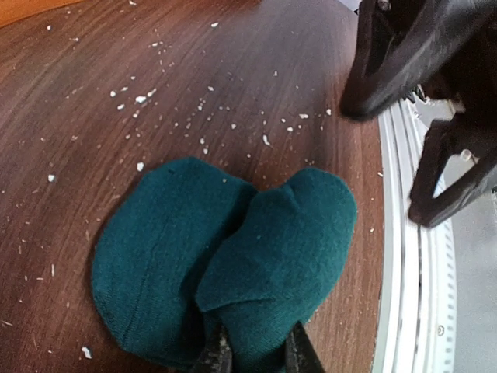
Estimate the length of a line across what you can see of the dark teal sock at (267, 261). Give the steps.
True span: about 4.0 cm
Edge pixels: (229, 237), (324, 298)
Span in the image = sqrt((324 - 229)^2 + (298 - 237)^2) = 113 px
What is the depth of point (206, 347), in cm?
7.0
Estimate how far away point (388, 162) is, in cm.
21.9
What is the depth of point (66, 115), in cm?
10.0
